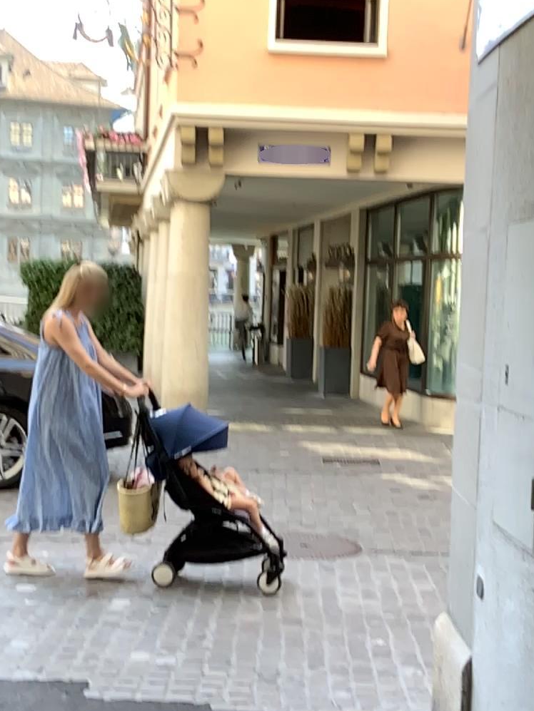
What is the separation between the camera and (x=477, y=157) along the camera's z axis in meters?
3.55

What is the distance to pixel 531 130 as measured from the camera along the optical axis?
312cm

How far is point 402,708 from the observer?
4.20 m

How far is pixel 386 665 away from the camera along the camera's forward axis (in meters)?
4.71

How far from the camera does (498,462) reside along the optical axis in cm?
327

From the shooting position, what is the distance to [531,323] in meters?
3.10
